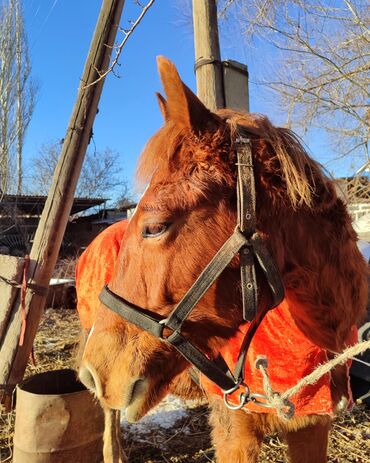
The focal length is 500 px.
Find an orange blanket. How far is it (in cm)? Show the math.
Pixel: (264, 341)
Endpoints: (78, 261), (330, 393)
Apparent size = √((330 − 78)² + (393 − 261)²) = 284 px
Physical size ≈ 59.3 cm
Depth = focal length × physical size ÷ apparent size = 500 × 59.3 ÷ 284 = 104.4 cm
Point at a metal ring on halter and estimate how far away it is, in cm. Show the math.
Pixel: (241, 396)
Endpoints: (227, 407), (247, 386)
Apparent size = √((247 − 227)² + (407 − 386)²) = 29 px
Physical size ≈ 5.6 cm
Depth = focal length × physical size ÷ apparent size = 500 × 5.6 ÷ 29 = 96.6 cm
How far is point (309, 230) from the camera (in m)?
0.911
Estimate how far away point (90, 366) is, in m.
0.844
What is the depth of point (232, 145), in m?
0.871
